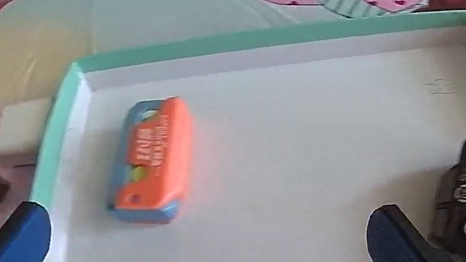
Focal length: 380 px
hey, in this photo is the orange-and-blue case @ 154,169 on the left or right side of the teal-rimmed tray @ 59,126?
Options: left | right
right
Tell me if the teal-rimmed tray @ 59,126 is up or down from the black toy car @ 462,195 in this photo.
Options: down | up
up
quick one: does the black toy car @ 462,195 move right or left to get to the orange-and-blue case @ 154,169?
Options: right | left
left
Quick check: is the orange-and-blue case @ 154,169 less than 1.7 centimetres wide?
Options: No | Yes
No
